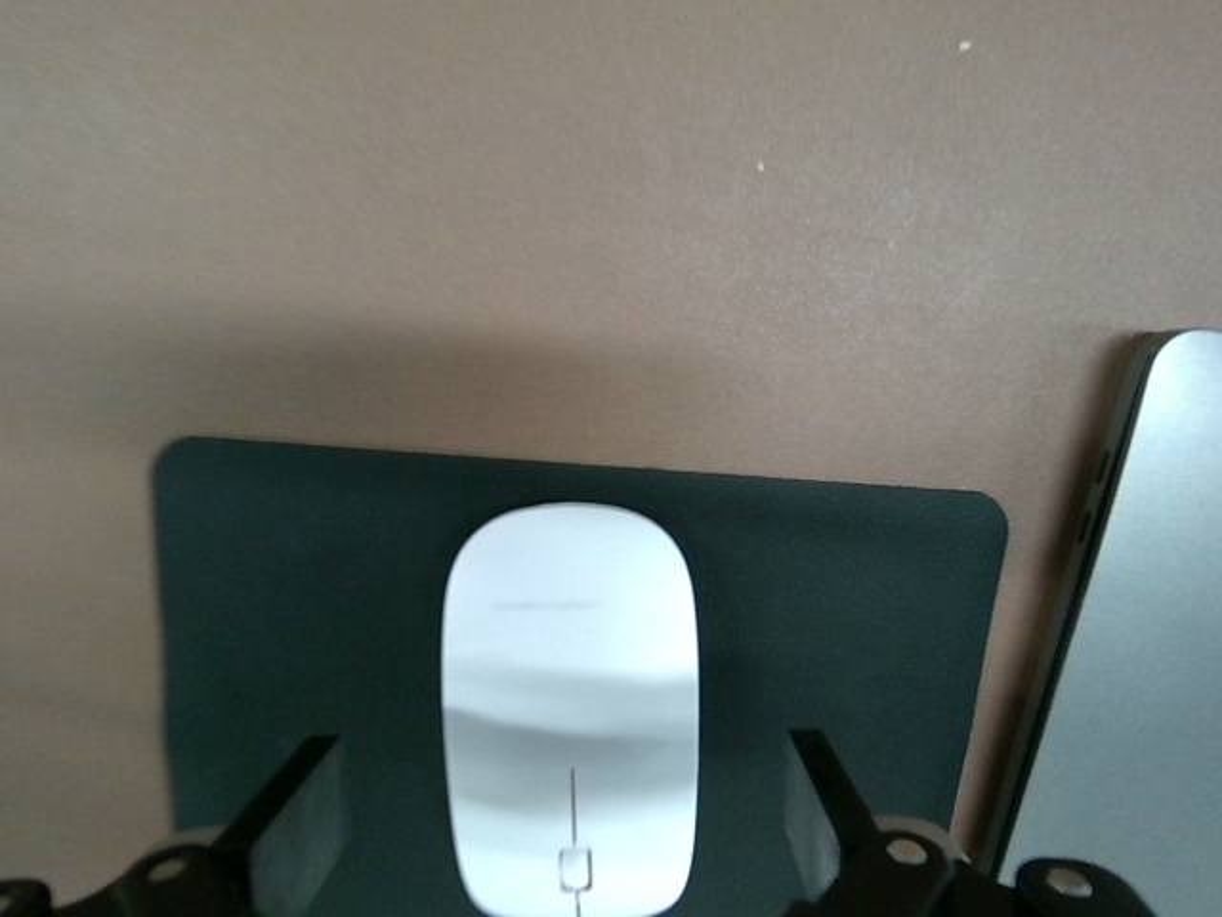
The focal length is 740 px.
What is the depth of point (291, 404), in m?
0.170
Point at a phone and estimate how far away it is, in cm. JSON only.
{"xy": [1117, 768], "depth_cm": 18.7}
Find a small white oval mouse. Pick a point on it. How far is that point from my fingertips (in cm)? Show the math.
Where the fingertips would meet: pixel (570, 746), depth: about 16.4 cm
Small white oval mouse: pixel (569, 663), depth: about 16.8 cm
Ahead = object depth - fingertip depth = 16.8 - 16.4 = 0.4 cm
Right of the fingertips: about 0.0 cm
Down from the fingertips: about -1.8 cm
Total distance = sqrt(ahead^2 + right^2 + down^2) = sqrt(0.4^2 + 0.0^2 + (-1.8)^2) = 1.8 cm
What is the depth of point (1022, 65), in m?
0.157
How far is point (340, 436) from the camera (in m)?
0.172
